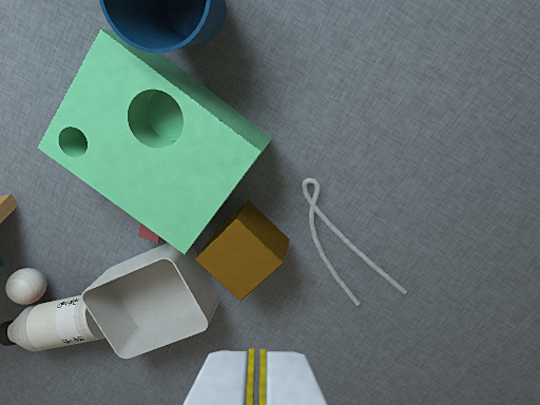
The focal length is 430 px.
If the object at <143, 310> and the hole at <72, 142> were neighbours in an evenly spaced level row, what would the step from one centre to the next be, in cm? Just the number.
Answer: 18.9
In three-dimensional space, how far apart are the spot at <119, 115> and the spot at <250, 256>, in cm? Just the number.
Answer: 17.7
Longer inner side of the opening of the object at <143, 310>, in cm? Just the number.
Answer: 11.7
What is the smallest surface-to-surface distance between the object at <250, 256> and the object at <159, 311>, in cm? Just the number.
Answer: 2.5
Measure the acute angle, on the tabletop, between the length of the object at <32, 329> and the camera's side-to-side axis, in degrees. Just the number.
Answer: 16
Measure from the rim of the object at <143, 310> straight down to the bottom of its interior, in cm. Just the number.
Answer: 5.4
